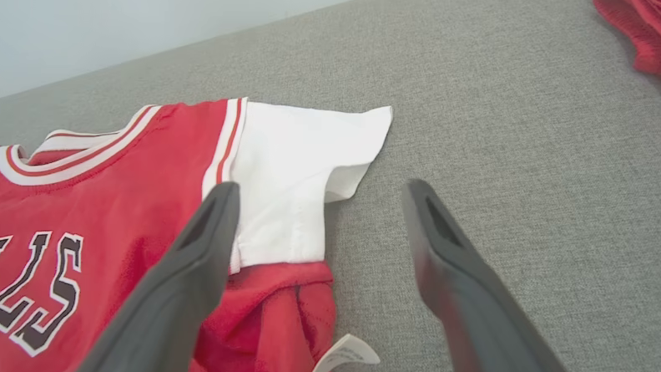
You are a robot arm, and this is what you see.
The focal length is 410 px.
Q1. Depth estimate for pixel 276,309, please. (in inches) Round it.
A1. 7 inches

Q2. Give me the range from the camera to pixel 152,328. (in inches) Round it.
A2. 3 inches

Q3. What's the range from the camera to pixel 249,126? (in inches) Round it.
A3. 11 inches

